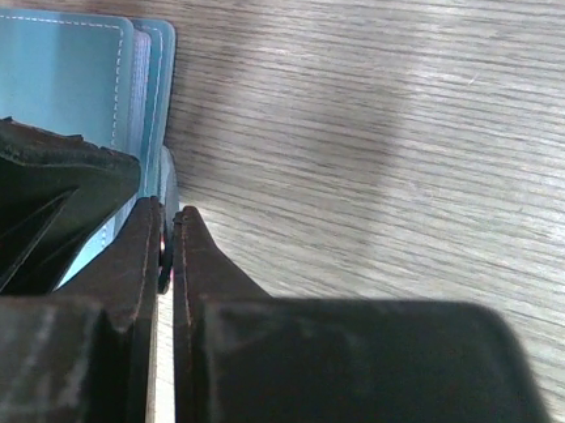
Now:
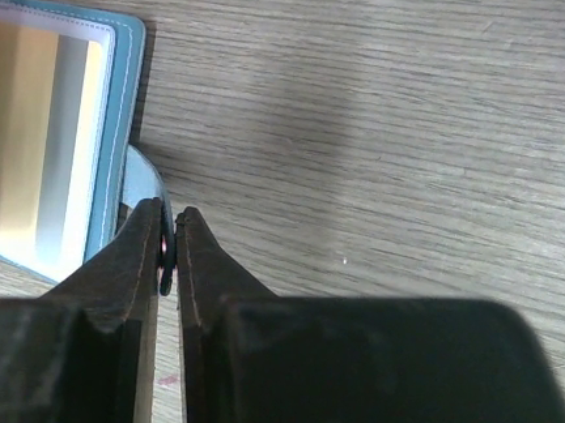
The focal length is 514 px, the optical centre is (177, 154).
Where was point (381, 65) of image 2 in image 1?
[526, 108]
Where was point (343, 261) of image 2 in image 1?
hidden
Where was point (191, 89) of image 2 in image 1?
[303, 124]
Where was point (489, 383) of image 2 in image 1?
on the gripper
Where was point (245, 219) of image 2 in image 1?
[357, 266]
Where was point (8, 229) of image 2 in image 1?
hidden
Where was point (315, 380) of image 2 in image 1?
on the gripper
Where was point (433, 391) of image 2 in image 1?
on the gripper
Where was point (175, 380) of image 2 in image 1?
out of view
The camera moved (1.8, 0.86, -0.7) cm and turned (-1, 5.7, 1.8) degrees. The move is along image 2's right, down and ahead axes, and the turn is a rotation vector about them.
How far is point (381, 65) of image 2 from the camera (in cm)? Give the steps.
In image 1: (526, 108)
Lens distortion: small
Without the rotation = (526, 108) rotated by (1, -5.7, -1.8) degrees = (455, 92)
Shift in x = 455 - 381 = 74 px
Pixels from centre = 455 - 177 = 278 px
Depth = (focal length · move right - pixels from centre · move ahead) / shift = (514 · 1.8 - 278 · (-0.7)) / 74 = (925.2 - (-194.6)) / 74 = 1119.8 / 74 = 15.1 cm
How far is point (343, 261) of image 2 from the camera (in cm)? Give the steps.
In image 1: hidden, so can't triangulate
Depth by eye ≈ 15.9 cm
